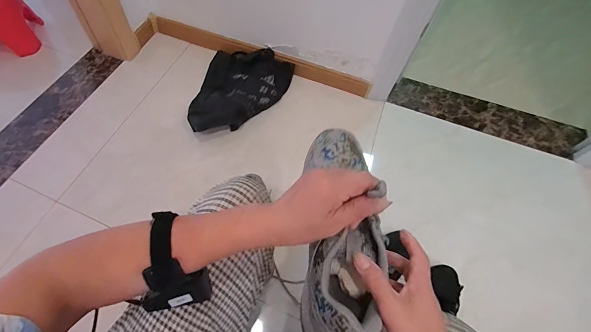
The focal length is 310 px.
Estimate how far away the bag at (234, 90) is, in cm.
107.0
